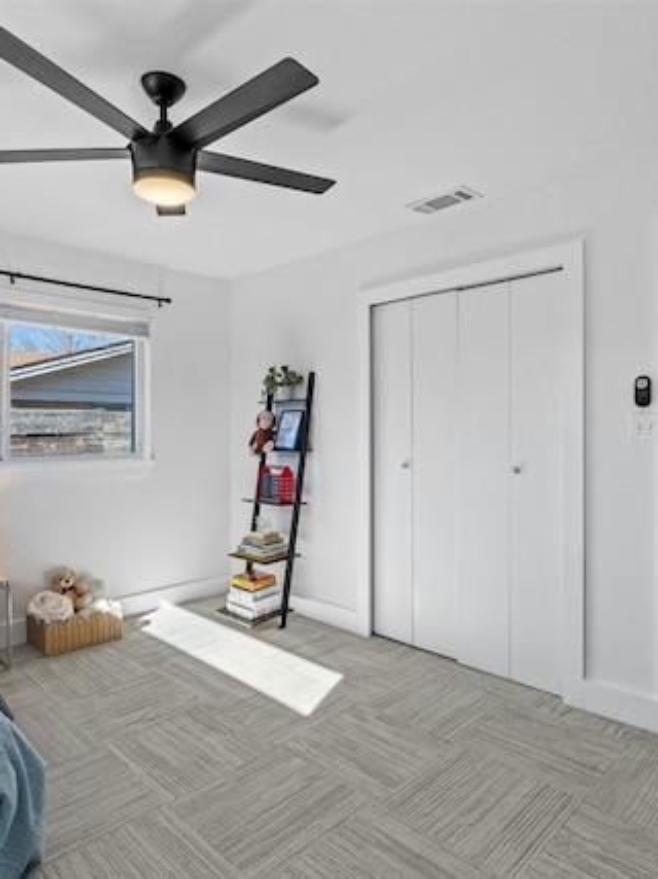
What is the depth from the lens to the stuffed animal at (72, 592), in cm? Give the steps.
Edge pixels: (57, 571), (89, 604)
Actual size parallel to the image plane ≈ 28.5 cm
Apparent size = √((89 − 57)² + (604 − 571)²) = 46 px
Focal length ≈ 600 px
Depth = focal length × actual size / apparent size = 600 × 28.5 / 46 = 371.7 cm
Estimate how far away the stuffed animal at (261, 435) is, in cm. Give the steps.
Edge pixels: (265, 409), (259, 455)
Actual size parallel to the image plane ≈ 32.2 cm
Apparent size = √((265 − 259)² + (455 − 409)²) = 46 px
Depth = focal length × actual size / apparent size = 600 × 32.2 / 46 = 420.0 cm
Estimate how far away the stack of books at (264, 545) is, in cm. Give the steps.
Edge pixels: (236, 547), (288, 546)
Actual size parallel to the image plane ≈ 34.6 cm
Apparent size = √((288 − 236)² + (547 − 546)²) = 52 px
Depth = focal length × actual size / apparent size = 600 × 34.6 / 52 = 399.2 cm
